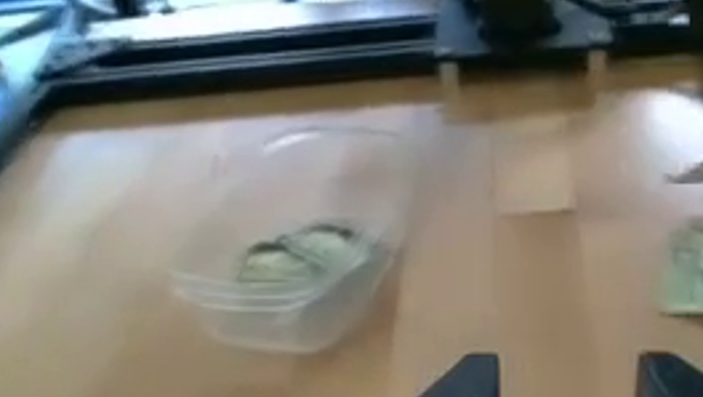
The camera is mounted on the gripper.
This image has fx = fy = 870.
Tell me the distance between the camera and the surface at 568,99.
Roughly 0.588m.
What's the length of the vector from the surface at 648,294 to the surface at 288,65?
Roughly 0.360m.
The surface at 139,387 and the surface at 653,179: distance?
Roughly 0.300m.
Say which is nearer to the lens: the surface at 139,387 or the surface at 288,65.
The surface at 139,387.
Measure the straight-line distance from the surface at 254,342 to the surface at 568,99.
Roughly 0.291m.
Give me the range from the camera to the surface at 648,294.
Roughly 0.402m.
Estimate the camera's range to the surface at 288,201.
Roughly 0.532m.
